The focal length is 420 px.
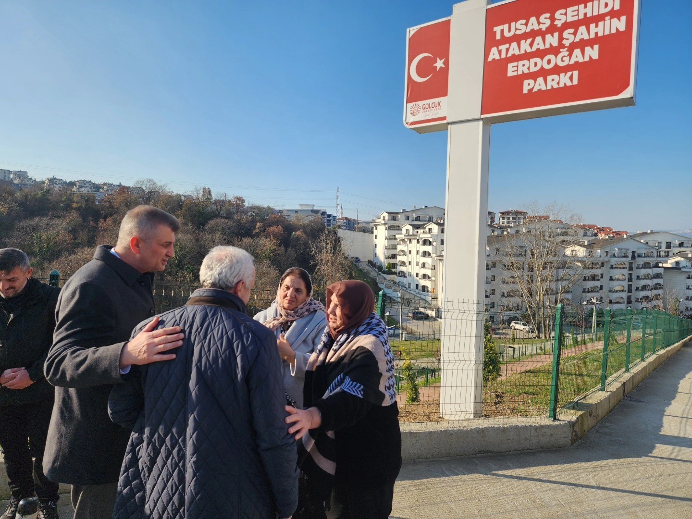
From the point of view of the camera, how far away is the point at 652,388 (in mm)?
6816

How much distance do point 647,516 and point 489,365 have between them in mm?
3422

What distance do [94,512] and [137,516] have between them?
0.46 meters

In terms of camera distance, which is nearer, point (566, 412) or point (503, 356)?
point (566, 412)

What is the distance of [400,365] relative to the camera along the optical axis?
19.4 feet

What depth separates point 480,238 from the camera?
14.6ft

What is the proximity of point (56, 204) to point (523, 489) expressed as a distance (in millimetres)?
46004

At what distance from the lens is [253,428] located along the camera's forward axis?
1.54m

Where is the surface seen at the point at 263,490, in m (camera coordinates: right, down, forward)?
(-0.31, 0.86, 1.56)

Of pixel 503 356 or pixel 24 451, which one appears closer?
pixel 24 451

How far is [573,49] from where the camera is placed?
407cm

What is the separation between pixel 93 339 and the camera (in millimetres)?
1754

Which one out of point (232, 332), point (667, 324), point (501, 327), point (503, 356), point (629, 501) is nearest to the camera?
point (232, 332)

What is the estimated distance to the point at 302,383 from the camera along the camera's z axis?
2.35 meters

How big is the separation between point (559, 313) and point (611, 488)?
1456 millimetres

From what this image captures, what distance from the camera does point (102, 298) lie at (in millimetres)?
1783

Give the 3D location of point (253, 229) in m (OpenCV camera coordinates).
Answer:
(-9.80, -3.13, 44.81)

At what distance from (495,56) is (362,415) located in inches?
160

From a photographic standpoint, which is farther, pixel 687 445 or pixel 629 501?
pixel 687 445

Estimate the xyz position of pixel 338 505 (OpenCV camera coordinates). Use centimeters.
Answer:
(-4, 118, 202)

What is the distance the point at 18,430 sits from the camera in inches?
98.9

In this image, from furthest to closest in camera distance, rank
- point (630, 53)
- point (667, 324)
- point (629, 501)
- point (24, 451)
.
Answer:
point (667, 324), point (630, 53), point (629, 501), point (24, 451)

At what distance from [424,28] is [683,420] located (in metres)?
5.62
